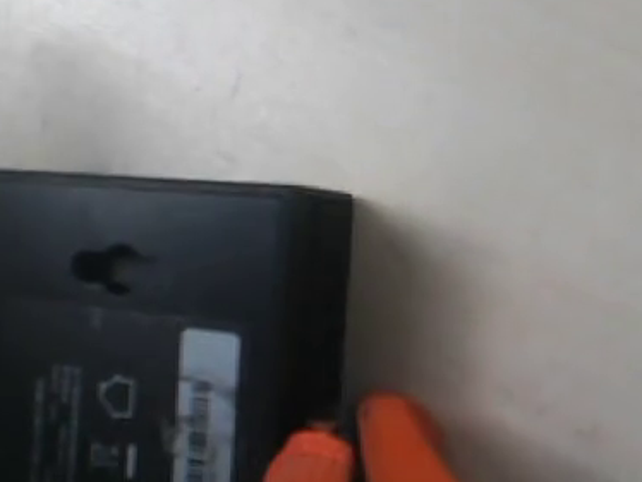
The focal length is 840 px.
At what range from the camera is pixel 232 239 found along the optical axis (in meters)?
0.12

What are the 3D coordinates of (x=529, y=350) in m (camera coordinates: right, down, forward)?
(0.032, 0.017, 0.127)

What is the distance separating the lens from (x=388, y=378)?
13.6cm

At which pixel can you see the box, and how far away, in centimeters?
[131,433], 12.3 centimeters

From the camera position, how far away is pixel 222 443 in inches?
4.61

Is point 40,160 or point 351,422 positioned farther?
point 40,160

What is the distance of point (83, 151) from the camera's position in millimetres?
162

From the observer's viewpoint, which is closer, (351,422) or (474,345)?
(351,422)

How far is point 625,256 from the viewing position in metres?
0.12

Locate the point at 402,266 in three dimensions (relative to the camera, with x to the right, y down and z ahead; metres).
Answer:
(0.013, 0.004, 0.136)

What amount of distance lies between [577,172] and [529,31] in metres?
0.02

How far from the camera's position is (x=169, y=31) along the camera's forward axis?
154mm

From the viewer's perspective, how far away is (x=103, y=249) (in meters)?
0.12

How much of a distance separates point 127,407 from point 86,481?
0.01m

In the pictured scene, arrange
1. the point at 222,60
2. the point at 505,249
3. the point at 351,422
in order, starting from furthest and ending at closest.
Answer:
the point at 222,60, the point at 505,249, the point at 351,422

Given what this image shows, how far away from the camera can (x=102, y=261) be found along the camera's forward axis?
0.13 meters

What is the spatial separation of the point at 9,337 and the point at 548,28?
94 mm

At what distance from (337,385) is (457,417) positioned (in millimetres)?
20
